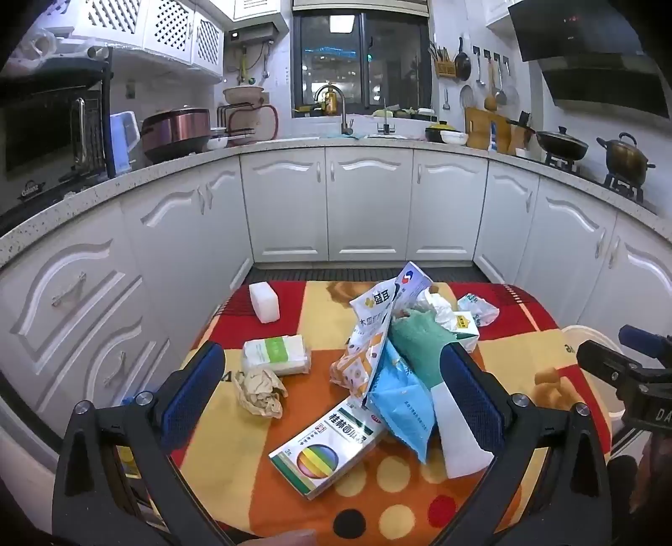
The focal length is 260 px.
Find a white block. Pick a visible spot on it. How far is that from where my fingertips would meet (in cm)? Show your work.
Where the fingertips would meet: at (332, 342), depth ~ 13.1 cm
White block: at (264, 300), depth ~ 35.4 cm
Forward = object depth - fingertip depth = 35.4 - 13.1 = 22.3 cm
Right of the fingertips ~ -9.5 cm
Down from the fingertips ~ 0.1 cm
Distance = sqrt(forward**2 + right**2 + down**2) = sqrt(22.3**2 + (-9.5)**2 + 0.1**2) = 24.2 cm
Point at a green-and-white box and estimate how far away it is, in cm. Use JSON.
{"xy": [318, 455], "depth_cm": 17.6}
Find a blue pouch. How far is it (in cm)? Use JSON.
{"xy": [400, 399], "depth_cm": 17.1}
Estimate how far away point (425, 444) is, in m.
0.167
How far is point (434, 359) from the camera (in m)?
0.229
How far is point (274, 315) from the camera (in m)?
0.367
